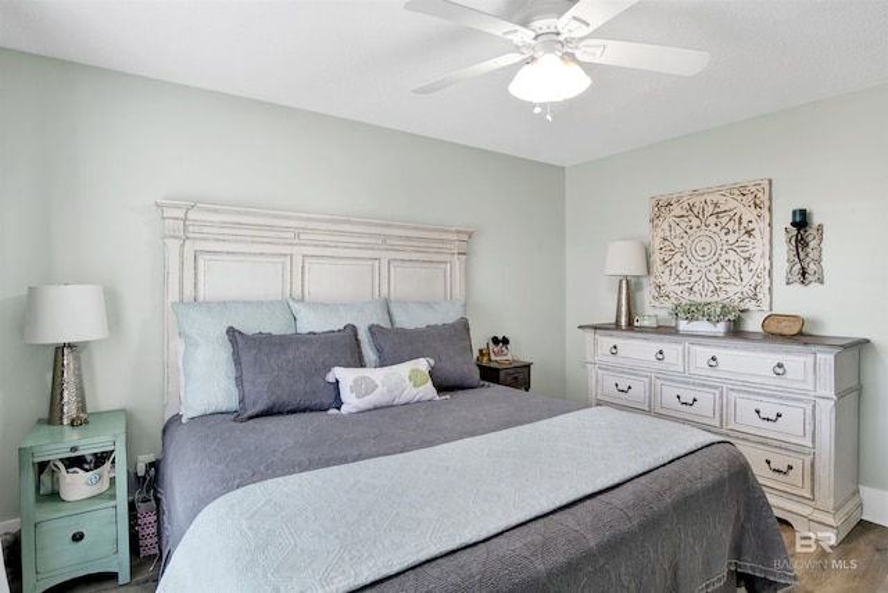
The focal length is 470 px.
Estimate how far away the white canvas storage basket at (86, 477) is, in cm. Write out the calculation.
Edges: (49, 466), (114, 458)
Real size ≈ 28.6 cm
Size in pixels = √((114 − 49)² + (466 − 458)²) = 65 px
Distance = focal length × real size / size in pixels = 470 × 28.6 / 65 = 206.8 cm
